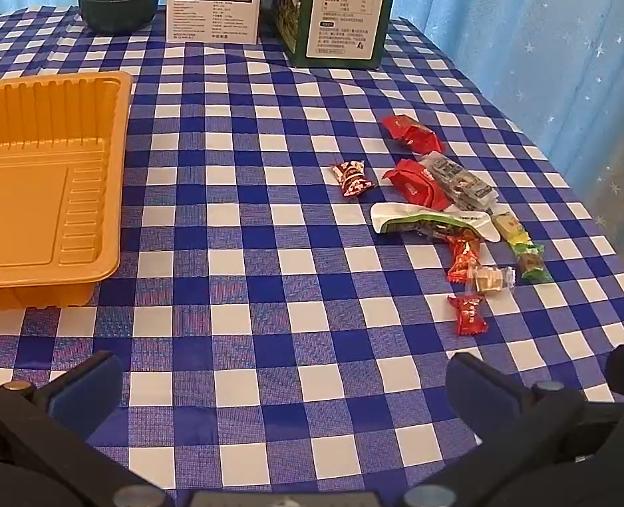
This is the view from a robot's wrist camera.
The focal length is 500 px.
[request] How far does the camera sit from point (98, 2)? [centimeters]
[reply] About 61.4 centimeters.
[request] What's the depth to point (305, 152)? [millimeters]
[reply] Maybe 505 millimeters.
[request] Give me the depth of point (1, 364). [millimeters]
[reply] Close to 290 millimeters.
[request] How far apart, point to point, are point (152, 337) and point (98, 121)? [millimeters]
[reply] approx 257 millimeters
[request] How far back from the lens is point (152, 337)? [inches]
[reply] About 13.0 inches.
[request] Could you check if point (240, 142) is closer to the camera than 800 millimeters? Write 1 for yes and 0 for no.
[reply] 1
